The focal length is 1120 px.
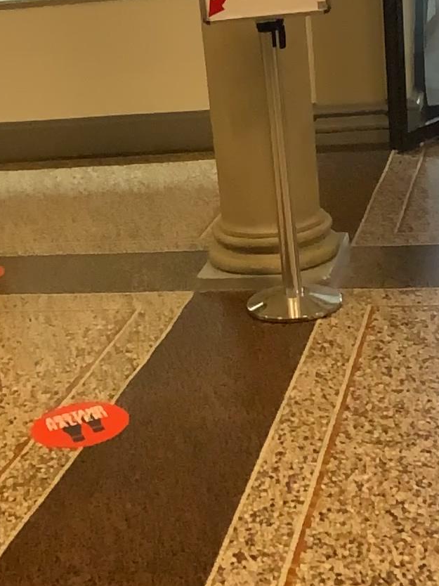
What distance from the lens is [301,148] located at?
13.3 feet

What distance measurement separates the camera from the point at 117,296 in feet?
14.5

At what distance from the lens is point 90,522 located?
2.82m

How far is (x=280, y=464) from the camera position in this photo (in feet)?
9.88

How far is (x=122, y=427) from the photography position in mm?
3308

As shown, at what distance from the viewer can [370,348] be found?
3675mm

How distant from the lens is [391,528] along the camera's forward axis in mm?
2664

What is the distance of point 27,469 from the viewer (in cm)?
312

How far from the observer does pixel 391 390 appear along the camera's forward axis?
337 cm

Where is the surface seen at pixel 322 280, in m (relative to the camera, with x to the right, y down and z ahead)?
(0.39, -0.05, 4.24)
